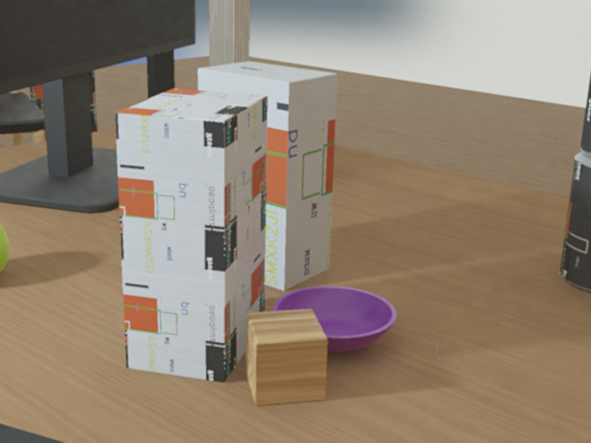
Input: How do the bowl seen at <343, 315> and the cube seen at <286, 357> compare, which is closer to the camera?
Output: The cube.
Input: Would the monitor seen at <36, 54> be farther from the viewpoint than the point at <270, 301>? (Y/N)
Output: Y.
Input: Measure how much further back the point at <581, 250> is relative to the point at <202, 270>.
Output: Roughly 16.8 centimetres.
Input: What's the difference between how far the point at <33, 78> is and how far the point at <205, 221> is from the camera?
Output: Roughly 33.8 centimetres.
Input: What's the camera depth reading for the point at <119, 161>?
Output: Roughly 50.4 centimetres.
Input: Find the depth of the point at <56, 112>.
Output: Roughly 92.0 centimetres.
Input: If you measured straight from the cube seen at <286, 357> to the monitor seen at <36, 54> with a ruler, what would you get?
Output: Roughly 48.9 centimetres.
